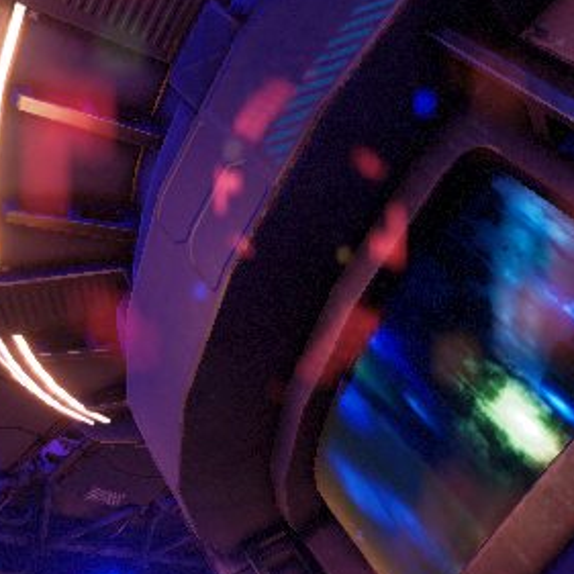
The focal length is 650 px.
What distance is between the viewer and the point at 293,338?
3287 mm

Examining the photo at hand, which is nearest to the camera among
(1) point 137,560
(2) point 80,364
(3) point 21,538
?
(2) point 80,364

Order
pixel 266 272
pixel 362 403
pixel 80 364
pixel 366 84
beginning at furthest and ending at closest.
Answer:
pixel 80 364, pixel 362 403, pixel 266 272, pixel 366 84

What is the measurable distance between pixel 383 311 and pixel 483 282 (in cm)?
54

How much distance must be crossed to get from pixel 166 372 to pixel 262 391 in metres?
0.50

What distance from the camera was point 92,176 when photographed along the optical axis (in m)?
3.93

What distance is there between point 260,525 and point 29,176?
286 cm

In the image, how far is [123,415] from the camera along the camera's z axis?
6.07 meters

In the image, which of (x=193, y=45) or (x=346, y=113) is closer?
(x=346, y=113)

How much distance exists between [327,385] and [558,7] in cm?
206

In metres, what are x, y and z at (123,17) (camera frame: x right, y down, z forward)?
(-0.86, -1.42, 3.29)

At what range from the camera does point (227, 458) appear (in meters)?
3.86

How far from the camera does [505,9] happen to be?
7.91 ft

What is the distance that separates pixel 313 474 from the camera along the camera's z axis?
4.17m

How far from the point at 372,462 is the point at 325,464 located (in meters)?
0.52

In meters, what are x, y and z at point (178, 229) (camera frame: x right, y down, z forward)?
(-0.51, -0.29, 3.10)

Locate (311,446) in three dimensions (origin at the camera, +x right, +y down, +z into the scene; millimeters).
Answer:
(142, 880, 3842)

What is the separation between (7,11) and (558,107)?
2689mm

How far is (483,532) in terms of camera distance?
2.96 metres

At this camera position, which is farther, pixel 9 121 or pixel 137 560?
pixel 137 560

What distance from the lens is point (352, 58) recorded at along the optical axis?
2.45 meters

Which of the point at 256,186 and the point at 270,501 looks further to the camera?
the point at 270,501

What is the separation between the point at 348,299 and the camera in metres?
3.07
